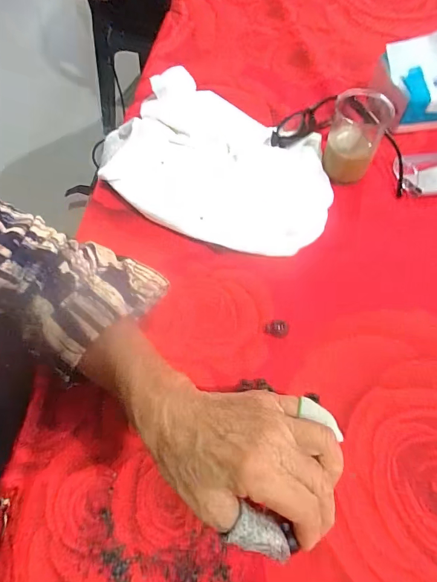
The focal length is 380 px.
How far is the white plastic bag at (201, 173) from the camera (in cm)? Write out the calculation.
Edges: (115, 130), (321, 235)
Actual size ≈ 24.0 cm
Size in pixels = √((321 - 115)² + (235 - 130)²) = 231 px
Depth = focal length × actual size / size in pixels = 380 × 24.0 / 231 = 39.5 cm
